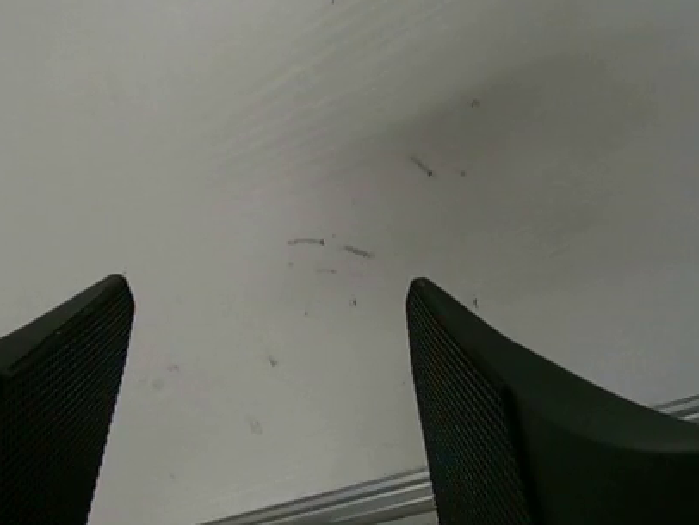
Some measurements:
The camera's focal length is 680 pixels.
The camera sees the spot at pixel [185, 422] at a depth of 35.1 cm.
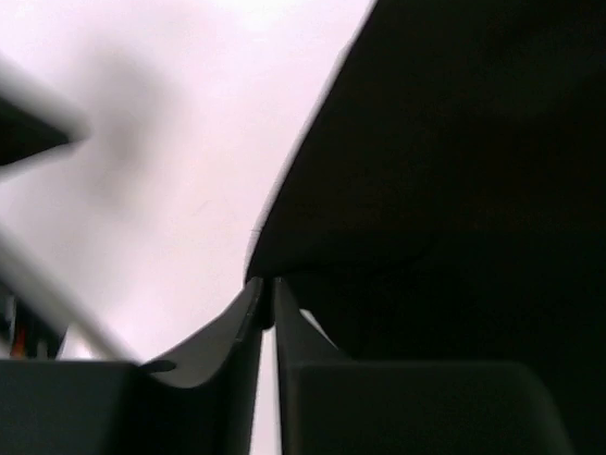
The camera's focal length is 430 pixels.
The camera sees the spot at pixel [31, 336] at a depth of 51.9 cm.
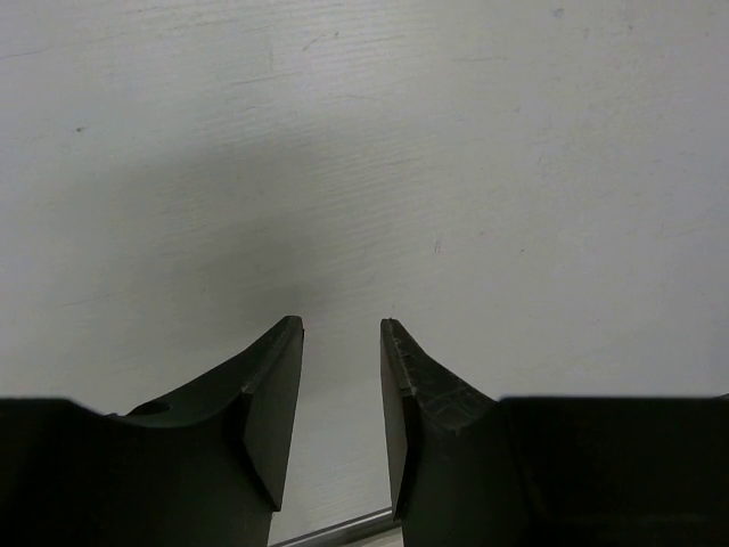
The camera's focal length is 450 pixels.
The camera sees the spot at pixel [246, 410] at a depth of 7.5 cm.
